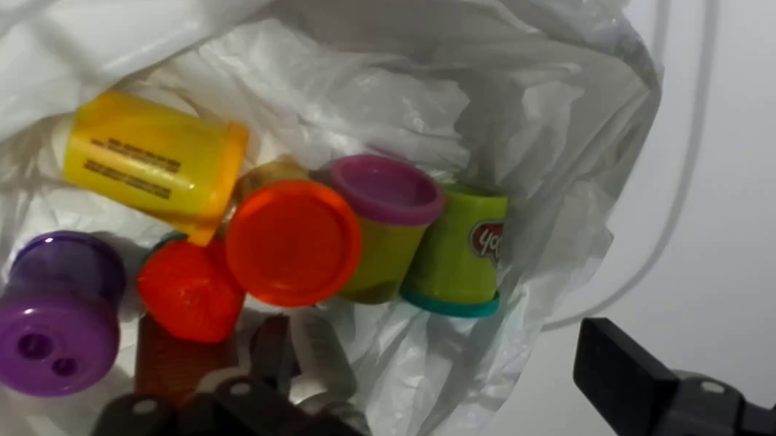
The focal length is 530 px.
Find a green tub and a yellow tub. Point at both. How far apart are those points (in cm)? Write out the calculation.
Green tub: at (456, 247), depth: about 23.4 cm
Yellow tub: at (146, 161), depth: about 18.1 cm
Offset in the image plane: about 12.0 cm
Depth offset = 23.4 - 18.1 = 5.3 cm
Straight-line distance = sqrt(offset in the image plane^2 + depth offset^2) = sqrt(12.0^2 + 5.3^2) = 13.1 cm
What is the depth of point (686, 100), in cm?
28.3
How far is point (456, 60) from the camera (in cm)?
22.1
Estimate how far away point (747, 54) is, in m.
0.28
